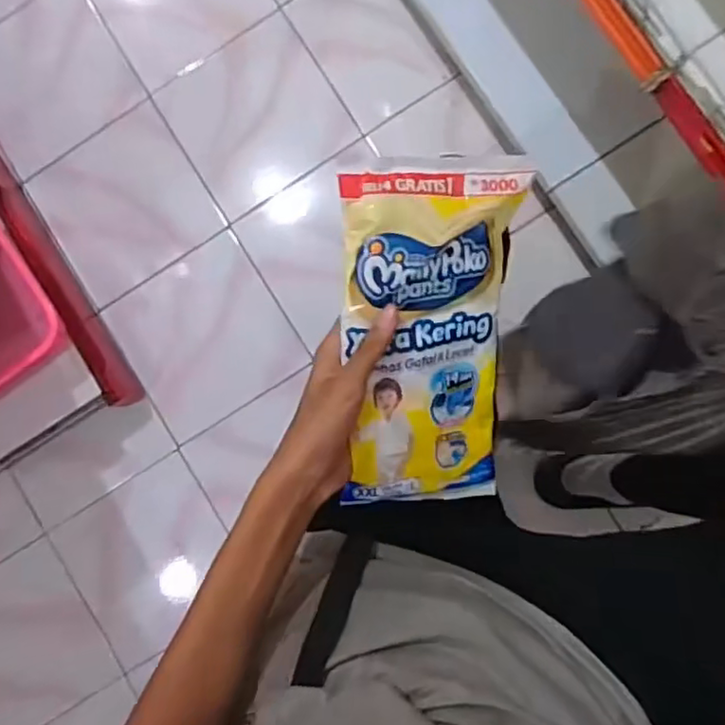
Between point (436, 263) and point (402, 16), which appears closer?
point (436, 263)

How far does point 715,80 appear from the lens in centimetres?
68.7

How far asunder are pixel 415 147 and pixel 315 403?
807 mm

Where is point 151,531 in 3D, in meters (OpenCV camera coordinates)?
(-0.395, 0.315, 1.178)

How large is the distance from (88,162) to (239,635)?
102.2cm

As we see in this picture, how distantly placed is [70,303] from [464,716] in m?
0.912

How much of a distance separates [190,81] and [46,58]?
268mm

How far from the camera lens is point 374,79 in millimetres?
1155

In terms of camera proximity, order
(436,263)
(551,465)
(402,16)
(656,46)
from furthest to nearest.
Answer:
(402,16) > (551,465) > (656,46) > (436,263)

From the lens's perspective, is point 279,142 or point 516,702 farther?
point 279,142

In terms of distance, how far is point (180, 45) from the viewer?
3.879ft

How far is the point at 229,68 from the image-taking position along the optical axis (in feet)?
3.912

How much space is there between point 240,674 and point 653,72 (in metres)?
0.746

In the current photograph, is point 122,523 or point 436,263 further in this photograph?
point 122,523

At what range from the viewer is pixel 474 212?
1.489ft

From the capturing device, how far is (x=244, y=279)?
1.160 m

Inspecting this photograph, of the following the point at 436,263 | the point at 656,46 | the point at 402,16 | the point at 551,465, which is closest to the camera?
the point at 436,263

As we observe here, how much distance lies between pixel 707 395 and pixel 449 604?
0.261m

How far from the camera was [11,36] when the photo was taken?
3.849ft

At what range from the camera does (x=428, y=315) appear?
1.597 ft

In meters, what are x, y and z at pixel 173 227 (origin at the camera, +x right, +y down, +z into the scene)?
(-0.364, -0.260, 1.218)

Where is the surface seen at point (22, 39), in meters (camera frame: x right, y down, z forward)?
(-0.636, -0.604, 1.174)

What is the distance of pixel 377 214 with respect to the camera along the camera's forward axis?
17.16 inches
